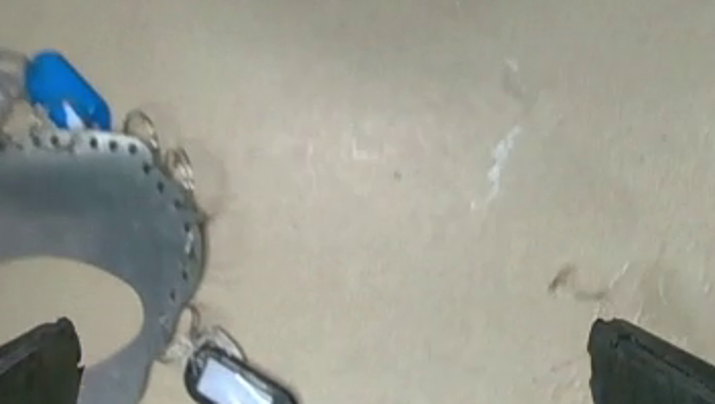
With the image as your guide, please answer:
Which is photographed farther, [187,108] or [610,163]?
[187,108]

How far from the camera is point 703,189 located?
10.14 inches

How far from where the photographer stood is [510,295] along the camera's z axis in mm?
281

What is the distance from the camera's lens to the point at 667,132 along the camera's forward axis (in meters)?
0.261

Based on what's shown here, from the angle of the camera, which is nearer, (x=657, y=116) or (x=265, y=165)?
(x=657, y=116)

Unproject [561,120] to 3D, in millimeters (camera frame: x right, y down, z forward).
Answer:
(63, -25, 273)

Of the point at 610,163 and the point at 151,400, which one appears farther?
the point at 151,400

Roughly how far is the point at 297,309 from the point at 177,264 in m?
0.051

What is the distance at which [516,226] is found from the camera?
0.280 metres

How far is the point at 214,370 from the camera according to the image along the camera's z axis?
0.324 meters

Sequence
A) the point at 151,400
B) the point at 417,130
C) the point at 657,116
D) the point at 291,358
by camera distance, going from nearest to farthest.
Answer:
the point at 657,116 < the point at 417,130 < the point at 291,358 < the point at 151,400

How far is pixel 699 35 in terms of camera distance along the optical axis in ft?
0.841

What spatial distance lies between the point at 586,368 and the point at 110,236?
0.603 ft

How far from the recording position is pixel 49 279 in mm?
358

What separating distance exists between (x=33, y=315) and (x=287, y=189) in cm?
12.9

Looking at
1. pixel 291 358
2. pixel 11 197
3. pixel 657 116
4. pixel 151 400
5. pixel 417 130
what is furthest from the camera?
pixel 11 197

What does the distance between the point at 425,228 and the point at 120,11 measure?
14.9cm

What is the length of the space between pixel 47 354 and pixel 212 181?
19.4cm

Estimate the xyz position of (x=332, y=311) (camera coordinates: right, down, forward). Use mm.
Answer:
(-9, 38, 307)

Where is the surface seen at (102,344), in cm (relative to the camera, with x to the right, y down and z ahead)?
(-10.1, 5.6, 34.8)

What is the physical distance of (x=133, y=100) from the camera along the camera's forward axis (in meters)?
0.338

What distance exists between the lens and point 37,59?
35.6cm

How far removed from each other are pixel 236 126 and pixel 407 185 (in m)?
0.069
